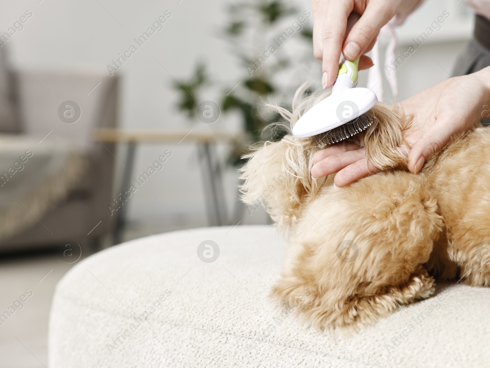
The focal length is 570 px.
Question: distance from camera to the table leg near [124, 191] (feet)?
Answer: around 7.4 ft

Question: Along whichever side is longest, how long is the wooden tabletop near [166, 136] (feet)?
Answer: around 1.8 ft

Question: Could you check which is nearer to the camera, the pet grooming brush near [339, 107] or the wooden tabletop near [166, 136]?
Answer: the pet grooming brush

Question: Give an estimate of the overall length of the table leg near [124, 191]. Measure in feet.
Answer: around 1.3 ft

